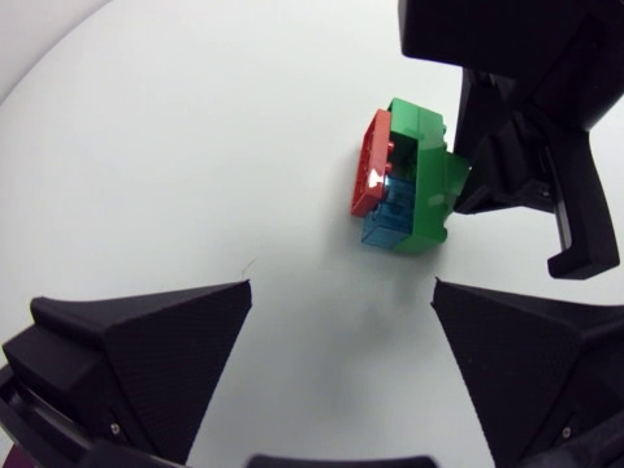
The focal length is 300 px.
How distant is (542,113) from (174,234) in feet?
0.71

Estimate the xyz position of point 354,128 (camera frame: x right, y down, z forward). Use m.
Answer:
(0.031, -0.079, 0.210)

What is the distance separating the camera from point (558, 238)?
0.599ft

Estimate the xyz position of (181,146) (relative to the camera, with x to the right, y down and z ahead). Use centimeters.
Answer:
(-10.5, -6.7, 21.0)

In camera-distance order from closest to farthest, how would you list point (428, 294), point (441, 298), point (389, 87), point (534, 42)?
point (534, 42)
point (441, 298)
point (428, 294)
point (389, 87)

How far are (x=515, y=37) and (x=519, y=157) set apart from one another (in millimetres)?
46

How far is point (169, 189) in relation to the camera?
201mm

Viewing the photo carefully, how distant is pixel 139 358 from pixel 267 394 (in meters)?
0.13

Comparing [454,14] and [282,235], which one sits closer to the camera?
[454,14]

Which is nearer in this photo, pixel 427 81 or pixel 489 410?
pixel 489 410

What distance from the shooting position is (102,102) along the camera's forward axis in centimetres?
23.0

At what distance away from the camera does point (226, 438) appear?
15.6cm

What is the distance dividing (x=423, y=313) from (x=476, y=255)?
0.06m

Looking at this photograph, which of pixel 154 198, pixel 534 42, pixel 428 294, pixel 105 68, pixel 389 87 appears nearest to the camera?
pixel 534 42

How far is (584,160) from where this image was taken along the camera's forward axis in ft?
0.22

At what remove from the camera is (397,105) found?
17.2 centimetres

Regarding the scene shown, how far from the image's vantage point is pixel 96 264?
18.7cm

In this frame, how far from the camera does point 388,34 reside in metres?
0.24

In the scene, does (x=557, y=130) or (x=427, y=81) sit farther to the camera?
(x=427, y=81)

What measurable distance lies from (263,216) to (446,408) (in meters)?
0.18

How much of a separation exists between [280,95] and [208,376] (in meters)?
0.21

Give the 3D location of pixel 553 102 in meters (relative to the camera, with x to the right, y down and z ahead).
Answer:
(0.083, -0.045, 0.069)

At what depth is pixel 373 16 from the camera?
0.821 ft
